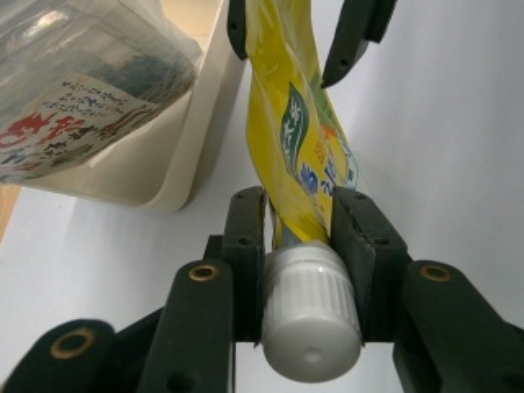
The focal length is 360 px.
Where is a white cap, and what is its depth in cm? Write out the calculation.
Pixel: (311, 338)
Edge pixels: (263, 320), (354, 305)
Span in pixels = √((354 - 263)² + (320 - 305)²) = 92 px
True span ≈ 2.1 cm
Distance = focal length · true span / span in pixels = 360 · 2.1 / 92 = 8.2 cm
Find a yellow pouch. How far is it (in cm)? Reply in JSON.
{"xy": [305, 162], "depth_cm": 10.4}
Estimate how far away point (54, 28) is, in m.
0.147
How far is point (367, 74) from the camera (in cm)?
29.1
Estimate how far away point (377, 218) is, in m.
0.088
